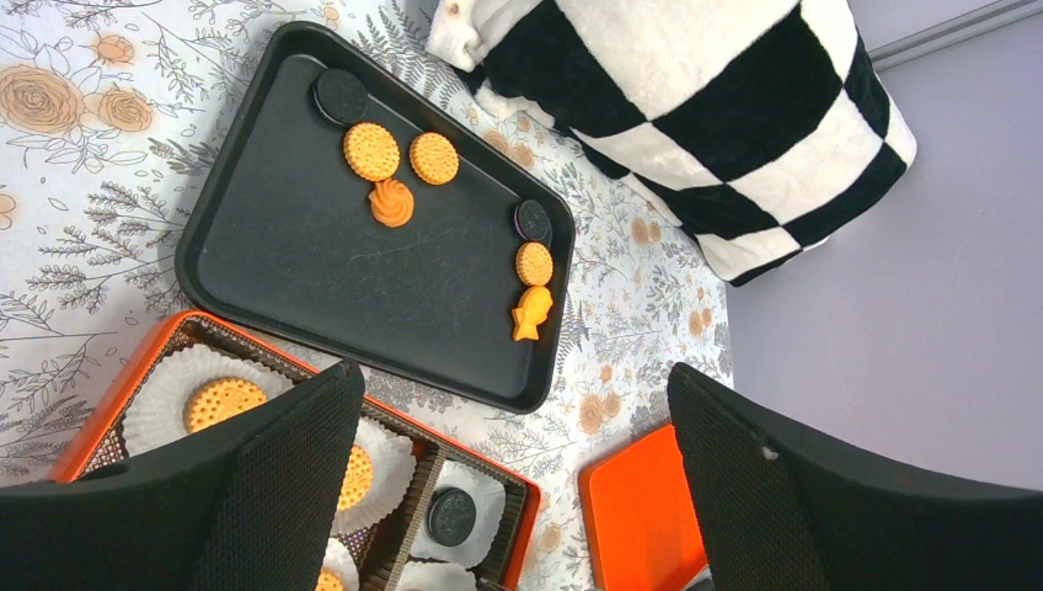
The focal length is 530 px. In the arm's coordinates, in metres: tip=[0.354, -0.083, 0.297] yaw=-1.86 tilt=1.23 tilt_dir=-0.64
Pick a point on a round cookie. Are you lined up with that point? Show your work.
Round cookie: pixel (226, 397)
Going straight down, the gripper lands at: (231, 393)
Offset right in the image ~ -0.002 m
Offset up in the image ~ -0.003 m
Image right, in the arm's axes = (cos(yaw), sin(yaw)) = (cos(-1.86), sin(-1.86)) = (-0.285, -0.958)
Image up, in the arm's axes = (-sin(yaw), cos(yaw)) = (0.958, -0.285)
Move = offset right * image right + offset up * image up = -0.002 * (-0.285, -0.958) + (-0.003) * (0.958, -0.285) = (-0.002, 0.003) m
Goal = tip + move = (0.354, -0.083) + (-0.002, 0.003) = (0.352, -0.080) m
Distance to move = sqrt((-0.002)**2 + 0.003**2) = 0.004 m
Lined up (within 0.02 m)? 0.004 < 0.02, so yes
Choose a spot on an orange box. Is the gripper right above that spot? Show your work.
Orange box: pixel (193, 326)
Going straight down, the gripper lands at: (231, 393)
Offset right in the image ~ -0.030 m
Offset up in the image ~ 0.038 m
Image right, in the arm's axes = (cos(yaw), sin(yaw)) = (cos(-1.86), sin(-1.86)) = (-0.285, -0.958)
Image up, in the arm's axes = (-sin(yaw), cos(yaw)) = (0.958, -0.285)
Move = offset right * image right + offset up * image up = -0.030 * (-0.285, -0.958) + 0.038 * (0.958, -0.285) = (0.045, 0.018) m
Goal = tip + move = (0.354, -0.083) + (0.045, 0.018) = (0.399, -0.065) m
Distance to move = sqrt(0.045**2 + 0.018**2) = 0.048 m
Lined up (within 0.02 m)? 0.048 >= 0.02, so no
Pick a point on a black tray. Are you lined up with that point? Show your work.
Black tray: pixel (396, 298)
Going straight down, the gripper lands at: (231, 393)
Offset right in the image ~ 0.125 m
Offset up in the image ~ 0.084 m
Image right, in the arm's axes = (cos(yaw), sin(yaw)) = (cos(-1.86), sin(-1.86)) = (-0.285, -0.958)
Image up, in the arm's axes = (-sin(yaw), cos(yaw)) = (0.958, -0.285)
Move = offset right * image right + offset up * image up = 0.125 * (-0.285, -0.958) + 0.084 * (0.958, -0.285) = (0.045, -0.144) m
Goal = tip + move = (0.354, -0.083) + (0.045, -0.144) = (0.399, -0.227) m
Distance to move = sqrt(0.045**2 + (-0.144)**2) = 0.151 m
Lined up (within 0.02 m)? 0.151 >= 0.02, so no
